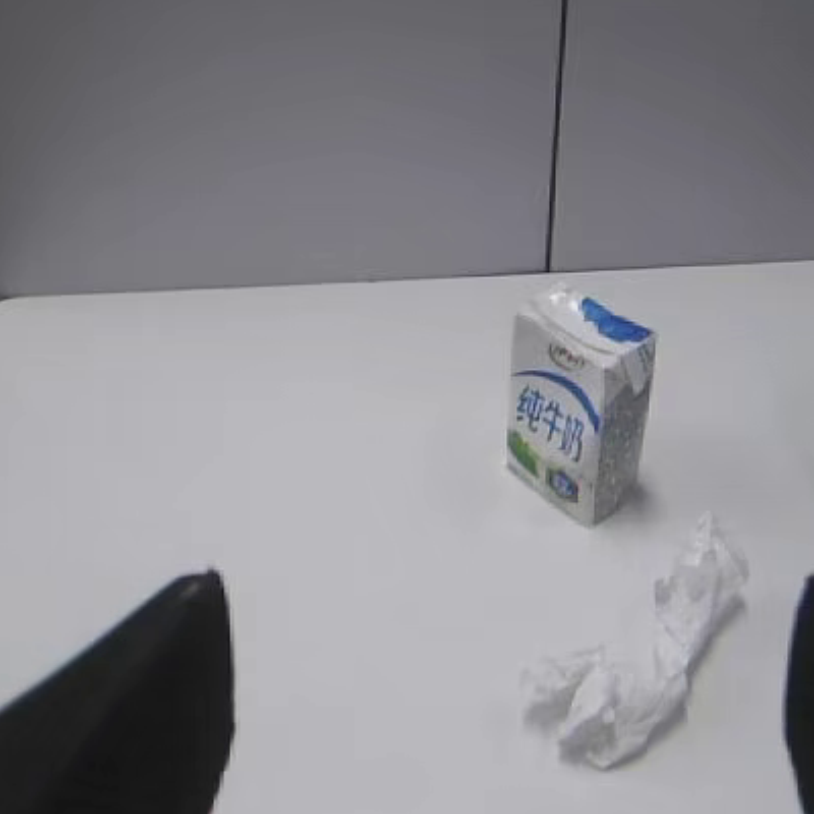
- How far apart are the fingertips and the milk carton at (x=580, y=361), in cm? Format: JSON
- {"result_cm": 34.4}
